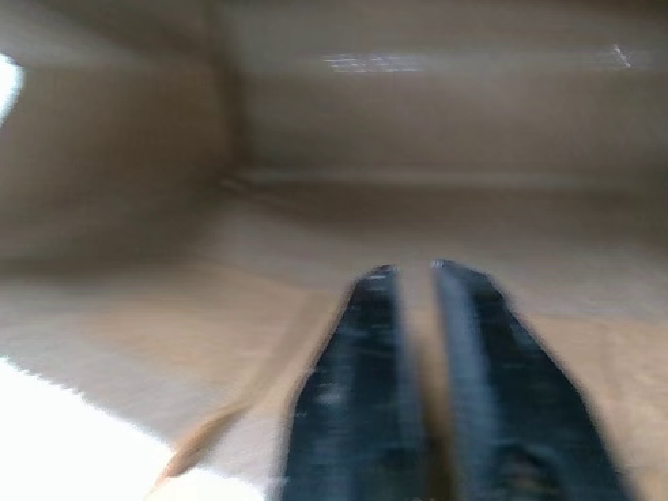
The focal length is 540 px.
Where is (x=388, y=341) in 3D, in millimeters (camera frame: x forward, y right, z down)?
(71, 7, 12)

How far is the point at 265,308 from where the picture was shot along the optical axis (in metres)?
0.129

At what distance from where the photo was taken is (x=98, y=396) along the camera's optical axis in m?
0.097

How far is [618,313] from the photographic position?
11.8 centimetres

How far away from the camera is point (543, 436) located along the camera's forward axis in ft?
0.192

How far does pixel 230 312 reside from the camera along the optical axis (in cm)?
12.5

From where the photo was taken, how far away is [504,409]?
0.061m

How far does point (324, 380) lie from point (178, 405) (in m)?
0.039

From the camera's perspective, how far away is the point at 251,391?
98 millimetres

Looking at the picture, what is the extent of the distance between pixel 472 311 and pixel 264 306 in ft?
0.210

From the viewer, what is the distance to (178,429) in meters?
0.089

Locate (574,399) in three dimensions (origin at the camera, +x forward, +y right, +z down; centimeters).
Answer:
(6.2, 2.8, 1.8)

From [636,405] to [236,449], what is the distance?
0.213 feet

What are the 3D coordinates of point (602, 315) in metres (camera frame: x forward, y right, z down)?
(0.118, 0.060, 0.015)

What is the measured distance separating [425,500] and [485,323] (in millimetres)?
24

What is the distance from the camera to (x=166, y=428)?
0.089 metres

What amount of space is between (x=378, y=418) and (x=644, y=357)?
0.066 m
